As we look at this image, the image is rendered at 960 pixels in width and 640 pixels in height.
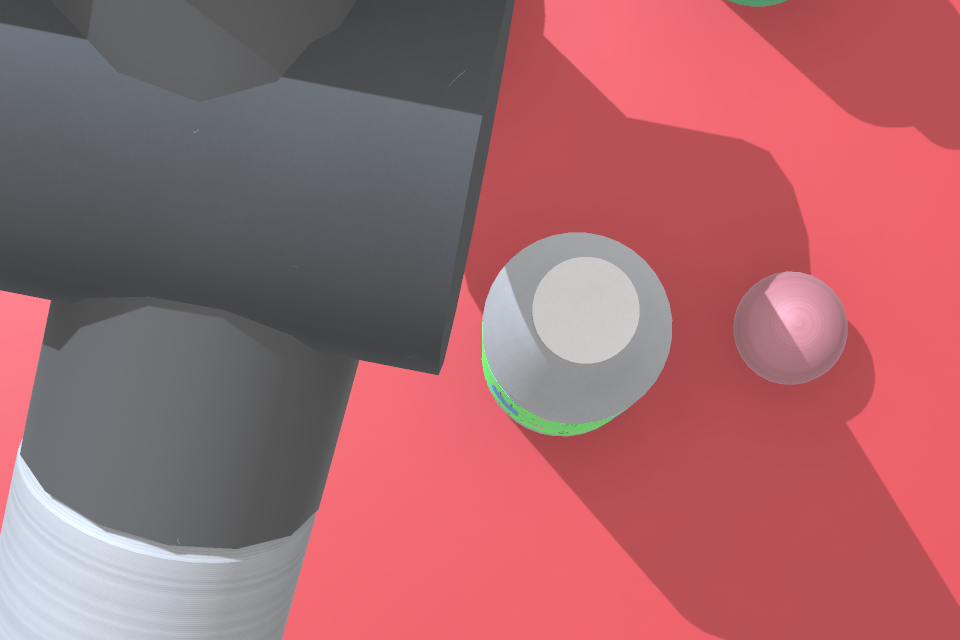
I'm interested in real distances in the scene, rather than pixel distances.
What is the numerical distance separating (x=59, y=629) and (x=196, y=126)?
0.343 ft

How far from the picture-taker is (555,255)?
658 millimetres

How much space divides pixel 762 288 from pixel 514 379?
14.2 cm

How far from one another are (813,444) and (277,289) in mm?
462

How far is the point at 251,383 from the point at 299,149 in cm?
4.9

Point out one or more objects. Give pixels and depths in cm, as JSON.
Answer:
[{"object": "bottle", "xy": [574, 333], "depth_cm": 61.8}]

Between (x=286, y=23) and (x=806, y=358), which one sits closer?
(x=286, y=23)

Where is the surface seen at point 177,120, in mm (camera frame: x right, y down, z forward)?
(-48, -32, 351)

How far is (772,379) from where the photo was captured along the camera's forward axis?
2.546 feet

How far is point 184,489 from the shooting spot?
385 mm

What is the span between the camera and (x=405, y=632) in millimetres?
791

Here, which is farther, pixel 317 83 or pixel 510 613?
pixel 510 613

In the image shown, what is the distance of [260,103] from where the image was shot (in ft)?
1.15

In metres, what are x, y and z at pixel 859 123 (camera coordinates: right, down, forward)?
(0.138, -0.072, 0.807)

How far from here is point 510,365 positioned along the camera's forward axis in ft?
2.17

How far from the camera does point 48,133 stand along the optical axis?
35.3 cm

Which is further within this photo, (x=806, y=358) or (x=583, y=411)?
(x=806, y=358)

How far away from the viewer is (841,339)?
0.77 m
